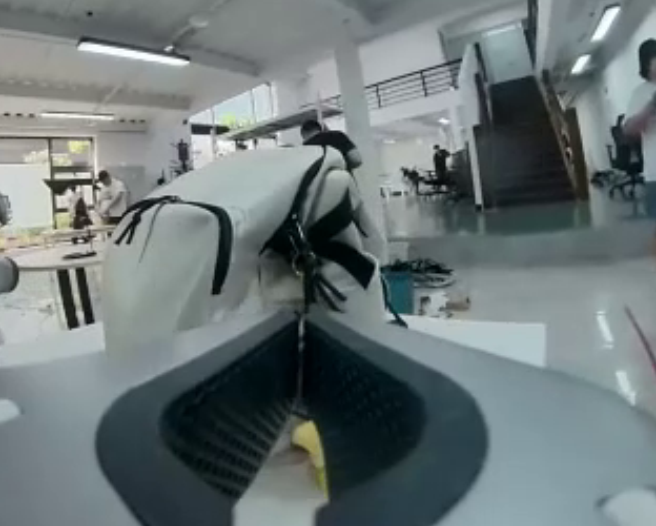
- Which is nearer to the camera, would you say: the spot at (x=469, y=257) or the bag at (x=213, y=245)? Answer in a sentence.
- Between the spot at (x=469, y=257) and the bag at (x=213, y=245), the one closer to the camera is the bag at (x=213, y=245).
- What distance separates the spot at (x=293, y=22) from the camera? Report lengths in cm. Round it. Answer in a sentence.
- From where the picture was taken, the spot at (x=293, y=22) is about 272 cm away.
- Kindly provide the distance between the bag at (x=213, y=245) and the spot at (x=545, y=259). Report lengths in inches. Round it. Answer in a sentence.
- The segment joining the bag at (x=213, y=245) and the spot at (x=545, y=259) has a length of 138 in.
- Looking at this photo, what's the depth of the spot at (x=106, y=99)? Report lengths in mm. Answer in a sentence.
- In camera coordinates, the spot at (x=106, y=99) has a depth of 3375 mm.
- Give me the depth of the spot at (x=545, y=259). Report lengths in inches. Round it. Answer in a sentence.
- The distance between the lens and the spot at (x=545, y=259) is 116 in.
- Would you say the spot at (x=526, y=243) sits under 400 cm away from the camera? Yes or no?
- yes
